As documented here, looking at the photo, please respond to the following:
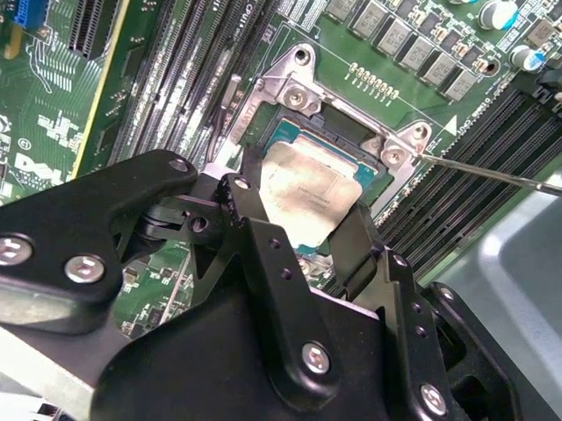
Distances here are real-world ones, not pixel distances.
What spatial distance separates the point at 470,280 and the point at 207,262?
0.129m

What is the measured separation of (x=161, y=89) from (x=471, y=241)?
0.156m

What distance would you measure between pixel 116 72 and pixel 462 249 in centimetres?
16.7

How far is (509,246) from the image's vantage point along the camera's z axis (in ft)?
0.523

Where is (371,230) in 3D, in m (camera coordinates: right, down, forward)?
(0.036, 0.009, 0.138)

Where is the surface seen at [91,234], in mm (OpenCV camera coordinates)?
(-38, 5, 69)

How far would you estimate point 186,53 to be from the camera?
0.124 metres

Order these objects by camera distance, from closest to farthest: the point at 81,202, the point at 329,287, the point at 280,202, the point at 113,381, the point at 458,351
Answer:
the point at 113,381 < the point at 81,202 < the point at 458,351 < the point at 280,202 < the point at 329,287

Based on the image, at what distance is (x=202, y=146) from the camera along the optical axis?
14.4cm

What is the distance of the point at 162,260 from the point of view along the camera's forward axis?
18.1 centimetres

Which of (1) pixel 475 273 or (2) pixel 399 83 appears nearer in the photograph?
(2) pixel 399 83

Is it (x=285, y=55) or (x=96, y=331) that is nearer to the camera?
(x=96, y=331)

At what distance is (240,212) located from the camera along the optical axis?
3.93 inches

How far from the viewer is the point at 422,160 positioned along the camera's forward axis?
0.476ft

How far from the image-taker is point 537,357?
0.418 feet

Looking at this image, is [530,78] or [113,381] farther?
[530,78]

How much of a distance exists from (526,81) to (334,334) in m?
0.114

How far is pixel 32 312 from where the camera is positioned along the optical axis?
5.6 cm

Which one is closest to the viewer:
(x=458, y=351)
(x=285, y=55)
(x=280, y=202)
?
(x=458, y=351)

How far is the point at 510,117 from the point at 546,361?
9.3 cm

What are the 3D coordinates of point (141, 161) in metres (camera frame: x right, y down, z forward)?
(-0.040, -0.013, 0.101)

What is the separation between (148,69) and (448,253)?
0.517 ft

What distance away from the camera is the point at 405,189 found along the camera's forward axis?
15.5cm
